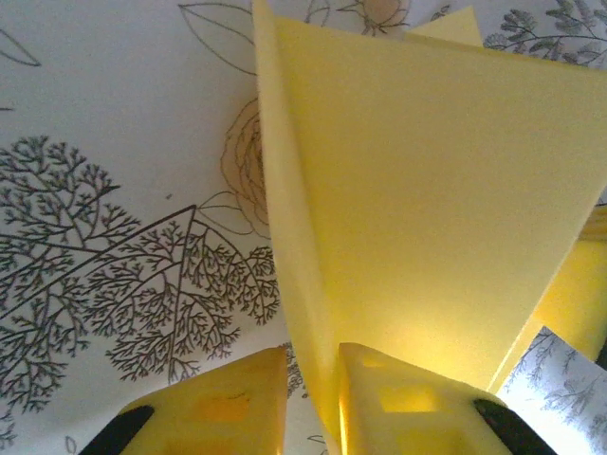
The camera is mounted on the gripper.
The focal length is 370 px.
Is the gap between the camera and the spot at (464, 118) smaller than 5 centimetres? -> no
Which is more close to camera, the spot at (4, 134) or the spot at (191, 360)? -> spot at (4, 134)
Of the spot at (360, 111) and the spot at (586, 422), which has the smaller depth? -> spot at (360, 111)
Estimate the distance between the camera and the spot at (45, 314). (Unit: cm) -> 8.1
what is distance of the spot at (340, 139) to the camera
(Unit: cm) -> 10.4
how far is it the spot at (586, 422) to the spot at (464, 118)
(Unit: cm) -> 23.3
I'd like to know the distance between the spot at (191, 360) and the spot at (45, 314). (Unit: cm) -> 3.6
